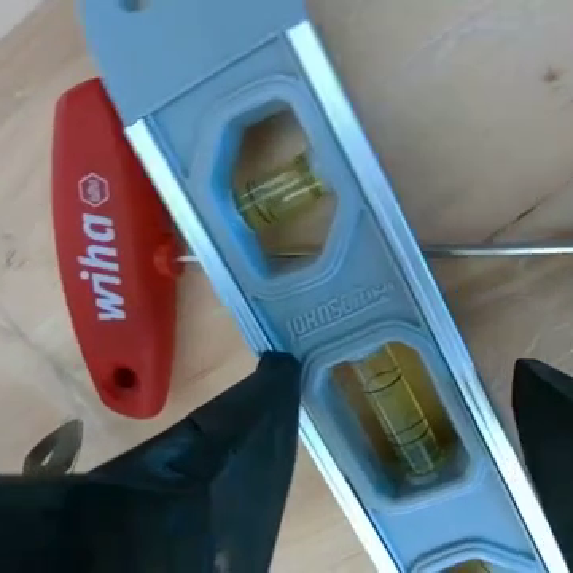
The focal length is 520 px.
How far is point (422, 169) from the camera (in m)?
0.10
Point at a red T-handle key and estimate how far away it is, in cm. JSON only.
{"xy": [120, 245], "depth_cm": 10.0}
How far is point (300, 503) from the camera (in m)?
0.12
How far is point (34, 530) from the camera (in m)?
0.04
